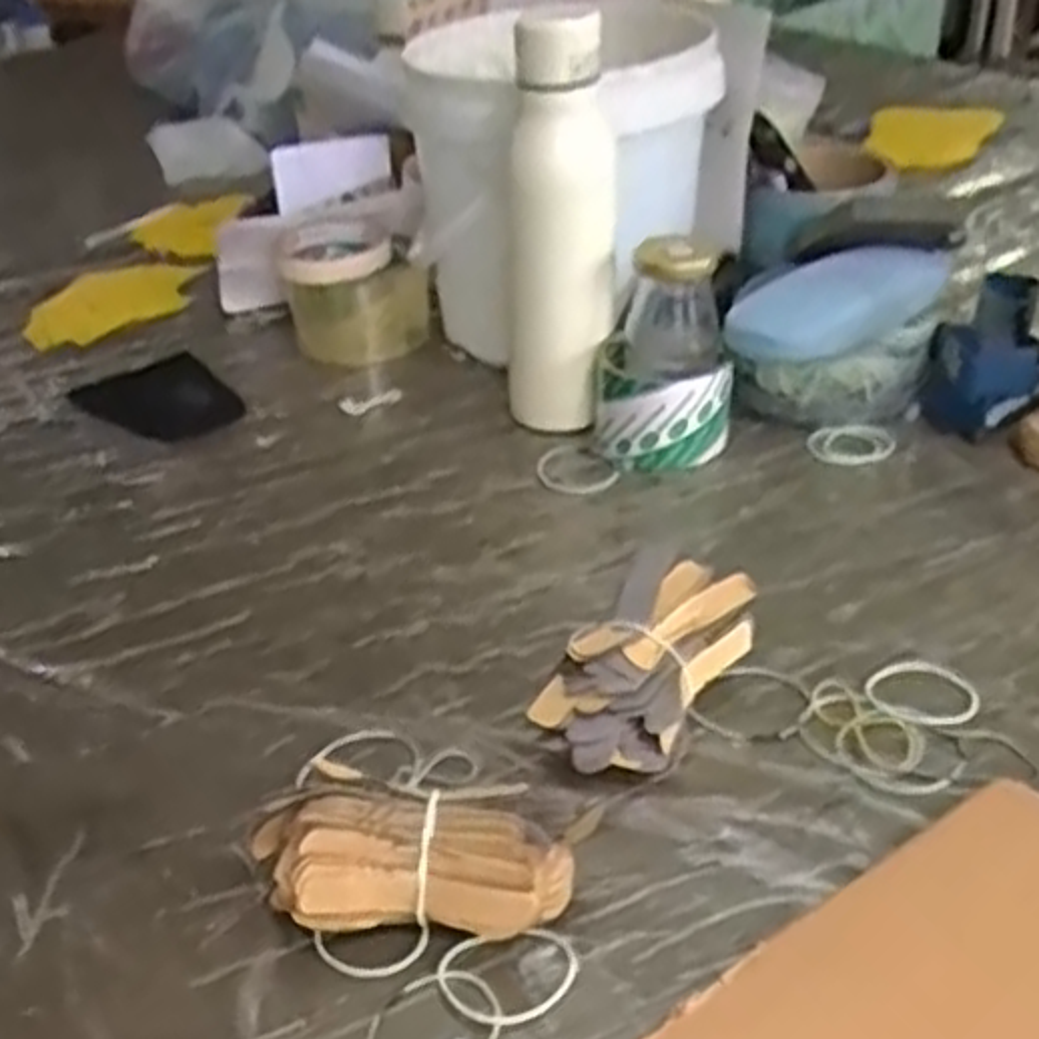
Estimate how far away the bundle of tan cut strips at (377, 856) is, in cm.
48.1
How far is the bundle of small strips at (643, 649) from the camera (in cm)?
56.7
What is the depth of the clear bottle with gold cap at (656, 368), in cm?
75.3
